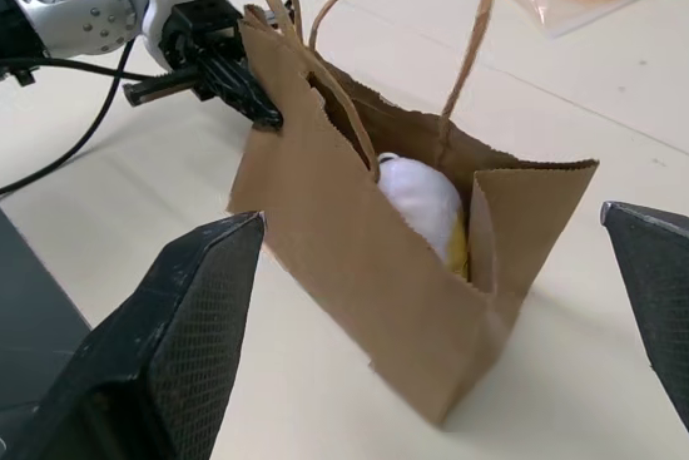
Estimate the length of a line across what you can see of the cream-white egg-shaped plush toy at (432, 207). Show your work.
Physical size ≈ 5.4 cm
Endpoints: (383, 153), (466, 244)
Size in pixels = √((466 - 383)² + (244 - 153)²) = 123 px
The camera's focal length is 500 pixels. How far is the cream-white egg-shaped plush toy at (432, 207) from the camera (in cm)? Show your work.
Distance = focal length × physical size / size in pixels = 500 × 5.4 / 123 = 22.0 cm
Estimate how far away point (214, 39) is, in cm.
30.7
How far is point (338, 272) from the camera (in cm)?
25.7
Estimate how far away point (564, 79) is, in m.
0.44
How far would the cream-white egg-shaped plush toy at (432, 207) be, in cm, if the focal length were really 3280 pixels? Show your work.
Distance = focal length × physical size / size in pixels = 3280 × 5.4 / 123 = 144.0 cm
